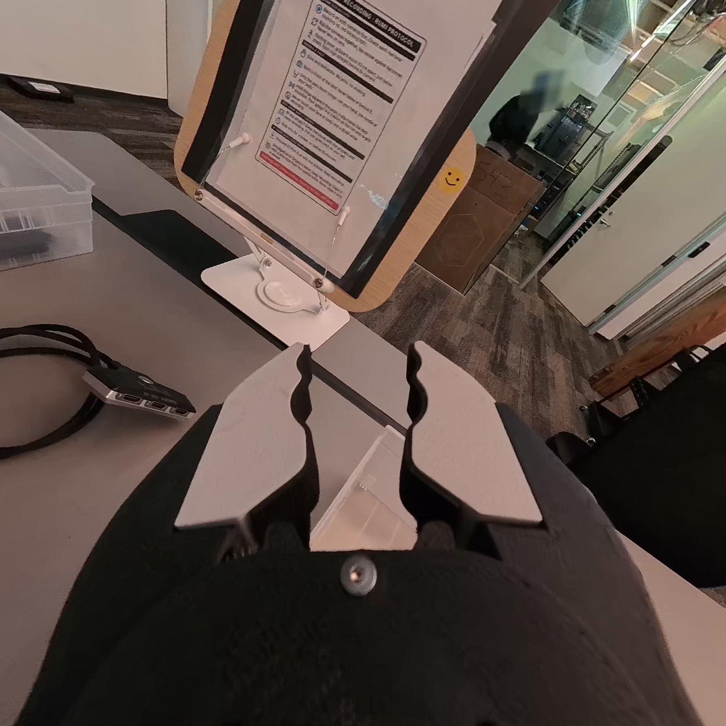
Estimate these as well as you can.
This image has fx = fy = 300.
How far does the grey table at (118, 314) lie from the point of view of this shot?
Approximately 0.389 meters.

Report the depth value at the document stand at (310, 129).
Approximately 0.345 meters.

Which is closer to the camera if you compare the HDMI switch at (137, 393) and point (123, 167)?
The HDMI switch at (137, 393).

